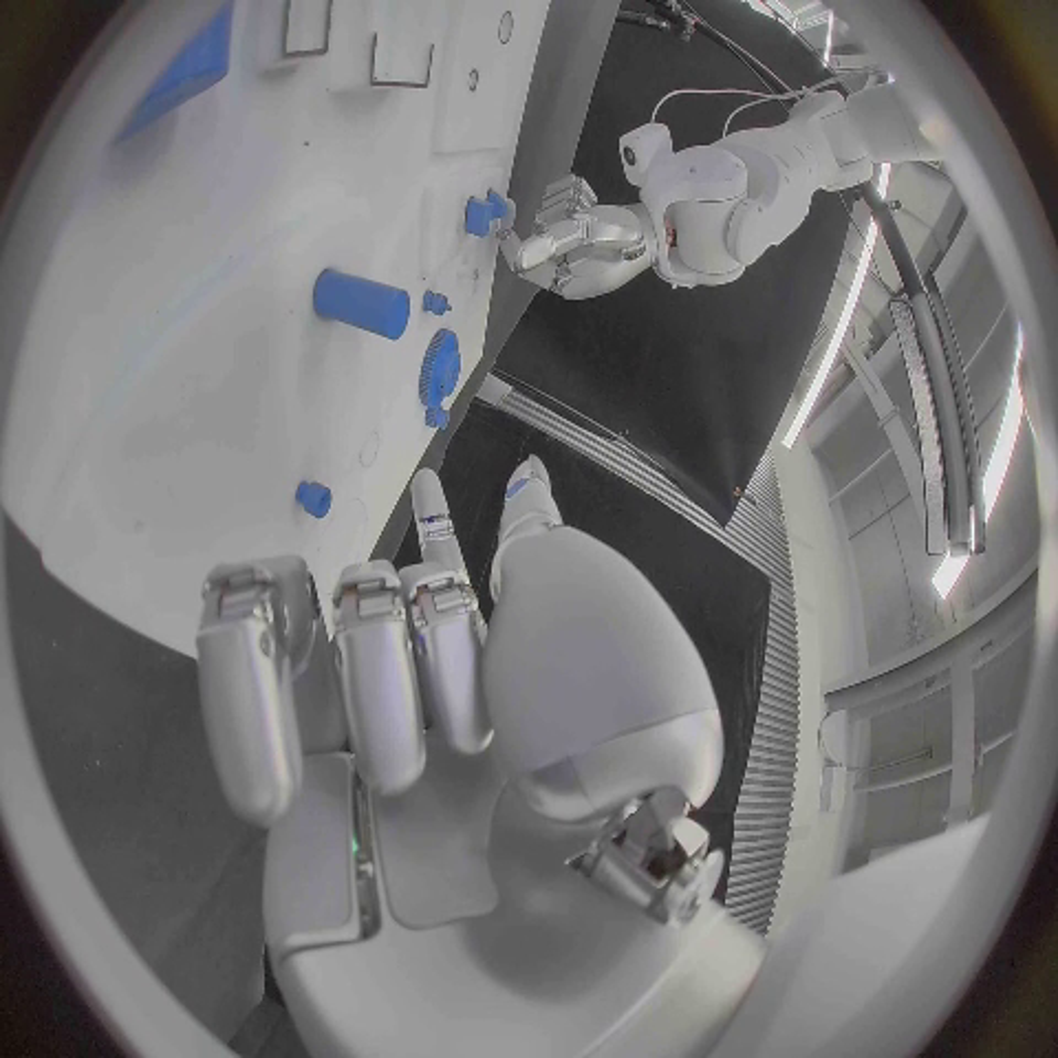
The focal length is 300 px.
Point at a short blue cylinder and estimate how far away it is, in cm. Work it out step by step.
Pixel: (373, 307)
Edge pixels: (354, 324), (368, 280)
Apparent size = √((368 − 354)² + (324 − 280)²) = 46 px
Actual size ≈ 1.5 cm
Distance = focal length × actual size / apparent size = 300 × 1.5 / 46 = 9.8 cm
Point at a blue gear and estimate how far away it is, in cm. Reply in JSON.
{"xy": [441, 364], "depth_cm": 24.2}
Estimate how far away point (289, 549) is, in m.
0.129
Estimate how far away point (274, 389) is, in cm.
8.6
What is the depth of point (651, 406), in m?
1.012
